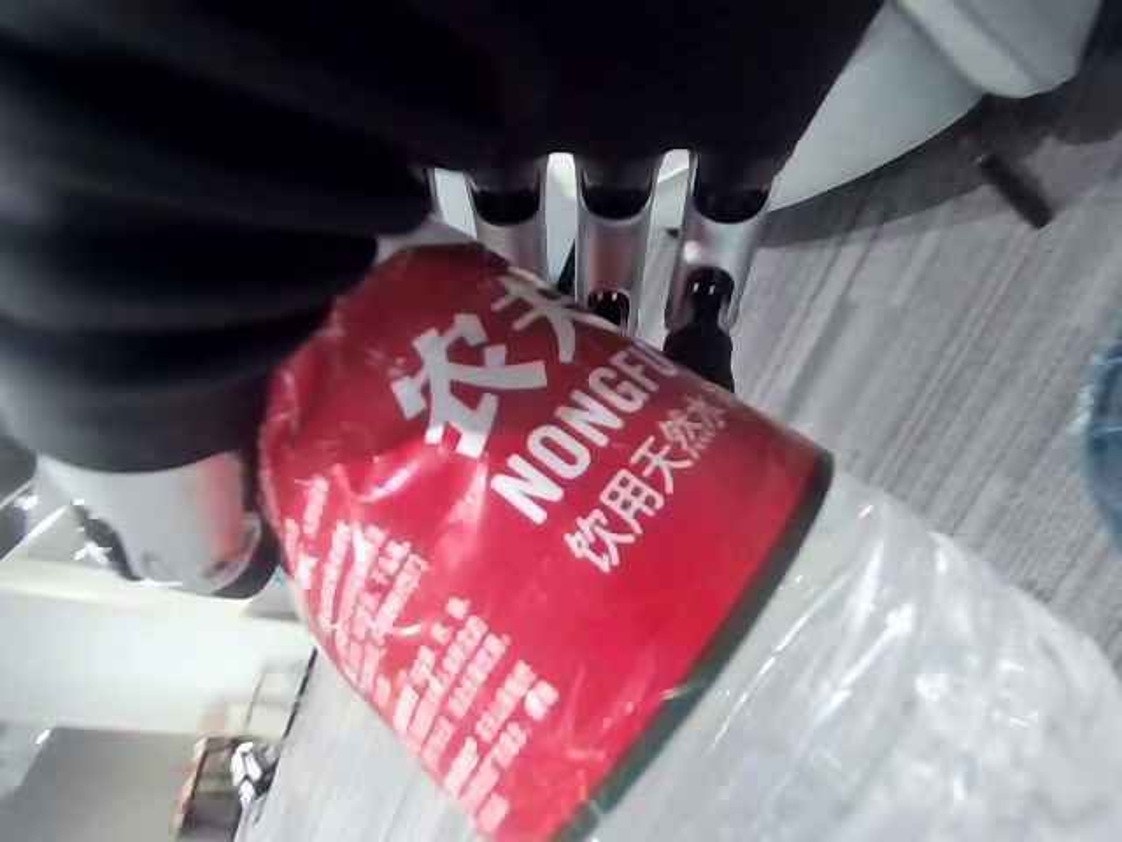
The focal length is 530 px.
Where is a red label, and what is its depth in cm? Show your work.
Position in the image: (523, 513)
Edge pixels: (272, 401), (695, 669)
Size in pixels = sqrt((695 - 272)^2 + (669 - 401)^2) = 501 px
Real size: about 6.9 cm
Distance from the camera = focal length * real size / size in pixels = 530 * 6.9 / 501 = 7.3 cm
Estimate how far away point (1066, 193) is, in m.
0.51
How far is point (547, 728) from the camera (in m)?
0.07
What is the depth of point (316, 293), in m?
0.06
